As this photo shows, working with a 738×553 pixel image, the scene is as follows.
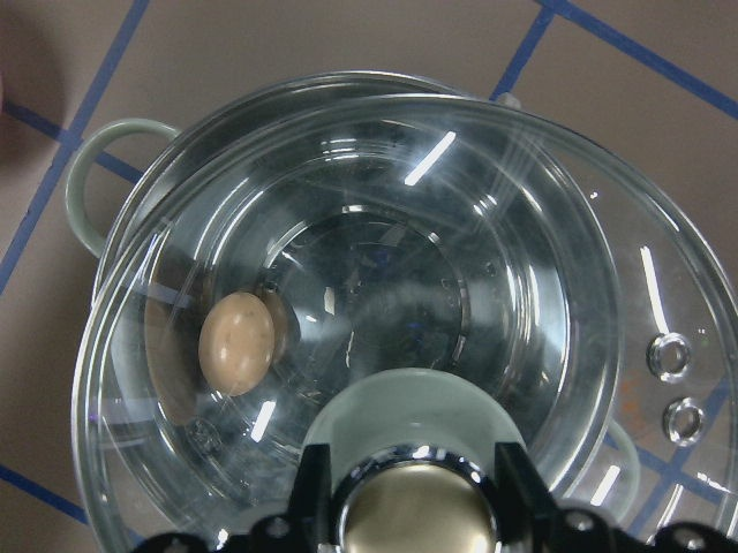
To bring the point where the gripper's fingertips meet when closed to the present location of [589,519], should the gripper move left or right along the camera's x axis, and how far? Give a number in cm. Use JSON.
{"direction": "right", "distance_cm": 3.3}

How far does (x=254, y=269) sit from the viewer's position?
0.294 meters

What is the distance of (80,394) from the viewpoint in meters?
0.190

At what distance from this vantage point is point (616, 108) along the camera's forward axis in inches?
14.18

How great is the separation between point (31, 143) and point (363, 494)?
36.0 centimetres

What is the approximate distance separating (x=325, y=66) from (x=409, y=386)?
10.53 inches

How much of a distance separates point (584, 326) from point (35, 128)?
373 millimetres

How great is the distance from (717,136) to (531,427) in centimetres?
24.9

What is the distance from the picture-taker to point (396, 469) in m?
0.134

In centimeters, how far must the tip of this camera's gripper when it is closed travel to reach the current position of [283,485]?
12.9

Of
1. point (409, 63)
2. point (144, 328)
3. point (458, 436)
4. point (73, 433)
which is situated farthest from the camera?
point (409, 63)

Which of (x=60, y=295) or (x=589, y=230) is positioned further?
(x=60, y=295)

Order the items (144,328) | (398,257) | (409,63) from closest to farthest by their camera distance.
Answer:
(144,328), (398,257), (409,63)

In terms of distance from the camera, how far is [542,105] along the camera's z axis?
0.360 metres

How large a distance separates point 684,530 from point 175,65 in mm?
375

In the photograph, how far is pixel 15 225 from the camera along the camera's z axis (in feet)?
1.215

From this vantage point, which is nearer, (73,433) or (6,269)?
(73,433)

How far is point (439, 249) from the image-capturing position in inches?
12.40

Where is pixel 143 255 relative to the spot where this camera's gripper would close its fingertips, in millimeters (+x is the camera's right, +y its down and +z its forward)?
(-100, -67, 44)

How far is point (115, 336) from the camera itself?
0.652ft

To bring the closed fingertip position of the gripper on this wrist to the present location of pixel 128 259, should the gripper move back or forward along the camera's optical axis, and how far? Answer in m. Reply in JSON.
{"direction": "forward", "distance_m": 0.037}

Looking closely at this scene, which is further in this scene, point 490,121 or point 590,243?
point 590,243

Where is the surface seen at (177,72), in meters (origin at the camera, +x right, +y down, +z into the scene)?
(-0.135, -0.136, 0.360)

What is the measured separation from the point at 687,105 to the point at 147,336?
365 mm

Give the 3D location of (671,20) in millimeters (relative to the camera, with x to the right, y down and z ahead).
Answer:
(199, -170, 355)

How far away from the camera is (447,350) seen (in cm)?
32.5

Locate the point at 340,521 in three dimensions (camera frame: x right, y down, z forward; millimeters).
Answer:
(-9, 62, 132)
